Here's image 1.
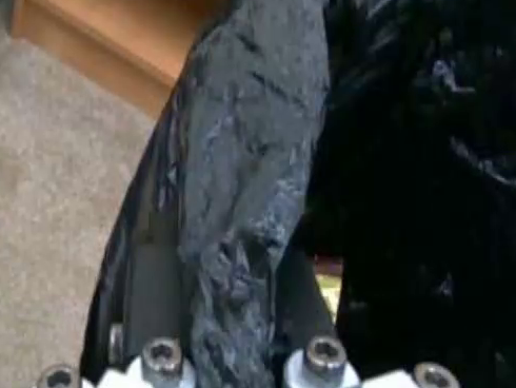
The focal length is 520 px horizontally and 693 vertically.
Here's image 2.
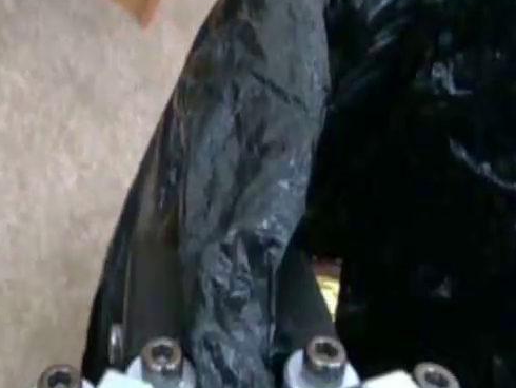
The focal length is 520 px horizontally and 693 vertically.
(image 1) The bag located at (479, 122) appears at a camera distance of 8.5 inches.
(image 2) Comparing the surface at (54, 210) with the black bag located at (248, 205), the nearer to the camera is the black bag located at (248, 205).
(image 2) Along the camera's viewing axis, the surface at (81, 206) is 19.9 inches out.
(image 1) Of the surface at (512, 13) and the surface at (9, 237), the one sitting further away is the surface at (9, 237).
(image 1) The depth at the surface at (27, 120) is 25.3 inches.
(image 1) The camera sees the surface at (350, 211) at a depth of 9.2 inches.
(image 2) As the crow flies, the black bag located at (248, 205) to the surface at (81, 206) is 17.3 inches.
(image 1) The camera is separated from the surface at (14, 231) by 21.0 inches.
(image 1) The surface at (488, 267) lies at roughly 9.4 inches from the camera.
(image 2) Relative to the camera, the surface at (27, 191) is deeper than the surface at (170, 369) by 15.1 inches.
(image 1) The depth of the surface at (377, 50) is 6.8 inches.
